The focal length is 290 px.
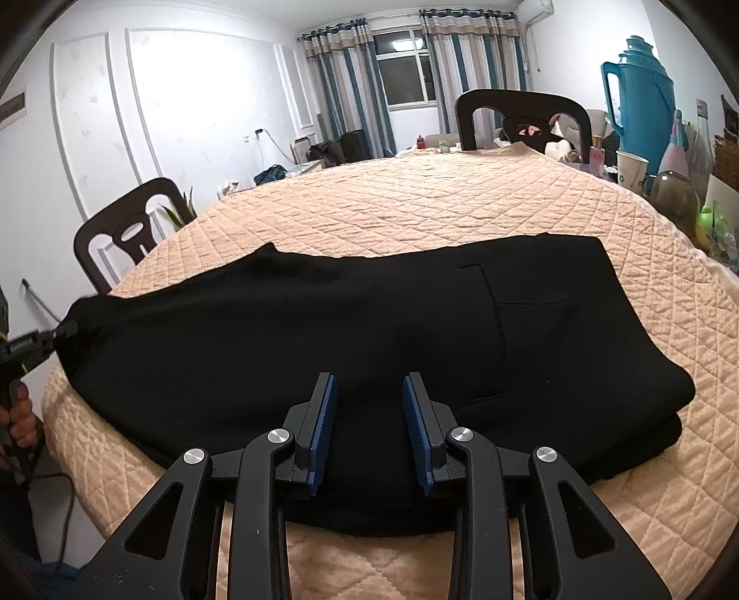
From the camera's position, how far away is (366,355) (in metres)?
0.144

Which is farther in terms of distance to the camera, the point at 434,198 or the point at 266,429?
the point at 434,198

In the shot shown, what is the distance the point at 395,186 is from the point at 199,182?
1951 millimetres

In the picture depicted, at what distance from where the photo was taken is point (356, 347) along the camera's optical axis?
0.151m

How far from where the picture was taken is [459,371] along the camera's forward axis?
0.121 meters

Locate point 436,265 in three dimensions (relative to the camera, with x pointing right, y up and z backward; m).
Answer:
(0.047, 0.030, -0.190)

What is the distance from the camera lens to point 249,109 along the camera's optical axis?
2.120 meters

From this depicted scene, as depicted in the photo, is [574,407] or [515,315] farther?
[515,315]

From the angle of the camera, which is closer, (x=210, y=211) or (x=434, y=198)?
(x=434, y=198)

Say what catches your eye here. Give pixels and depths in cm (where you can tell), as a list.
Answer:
- blue thermos [642, 102]
- peach quilted table [462, 208]: 31.5 cm
- paper cup [631, 166]

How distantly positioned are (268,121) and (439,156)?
282.0cm

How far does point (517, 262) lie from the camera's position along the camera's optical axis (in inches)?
6.58

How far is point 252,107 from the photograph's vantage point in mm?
2168

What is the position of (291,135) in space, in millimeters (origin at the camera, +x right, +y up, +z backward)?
(-946, 2174, -2978)

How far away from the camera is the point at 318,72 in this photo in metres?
3.148

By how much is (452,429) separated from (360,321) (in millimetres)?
96

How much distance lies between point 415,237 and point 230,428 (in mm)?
233

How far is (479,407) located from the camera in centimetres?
10.6
